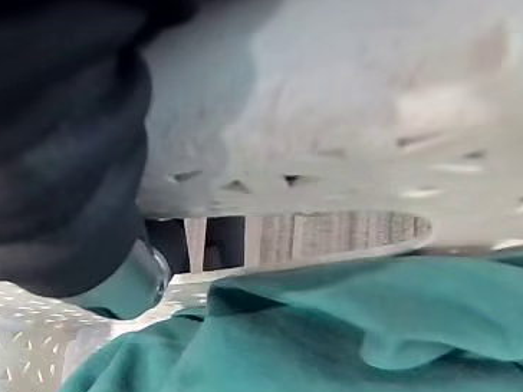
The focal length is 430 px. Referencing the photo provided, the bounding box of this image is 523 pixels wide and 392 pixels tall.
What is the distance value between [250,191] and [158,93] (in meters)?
0.030

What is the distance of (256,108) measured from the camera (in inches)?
2.64

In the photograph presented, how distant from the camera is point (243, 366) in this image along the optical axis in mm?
114

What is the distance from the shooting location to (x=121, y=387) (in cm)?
14.1

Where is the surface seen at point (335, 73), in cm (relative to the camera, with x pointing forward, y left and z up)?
(6.2, -1.0, 1.7)

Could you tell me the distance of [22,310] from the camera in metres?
0.211

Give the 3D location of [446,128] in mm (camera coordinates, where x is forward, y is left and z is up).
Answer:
(65, -26, 10)

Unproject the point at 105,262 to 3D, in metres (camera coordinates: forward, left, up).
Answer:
(0.079, 0.030, -0.013)

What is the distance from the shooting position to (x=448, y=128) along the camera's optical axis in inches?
2.58

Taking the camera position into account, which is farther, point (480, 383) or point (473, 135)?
point (480, 383)

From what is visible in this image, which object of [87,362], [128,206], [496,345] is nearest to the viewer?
[128,206]

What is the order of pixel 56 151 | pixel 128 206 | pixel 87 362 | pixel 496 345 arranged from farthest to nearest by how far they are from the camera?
pixel 87 362, pixel 496 345, pixel 128 206, pixel 56 151

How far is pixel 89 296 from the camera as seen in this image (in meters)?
0.087

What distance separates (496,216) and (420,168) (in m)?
0.035

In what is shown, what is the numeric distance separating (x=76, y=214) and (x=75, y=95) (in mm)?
21

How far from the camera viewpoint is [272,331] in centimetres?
11.8

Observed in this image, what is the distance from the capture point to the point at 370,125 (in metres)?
0.066

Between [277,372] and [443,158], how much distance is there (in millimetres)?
71

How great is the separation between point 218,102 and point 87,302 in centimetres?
5.5

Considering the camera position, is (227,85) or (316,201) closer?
(227,85)

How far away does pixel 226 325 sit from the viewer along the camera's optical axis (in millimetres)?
120
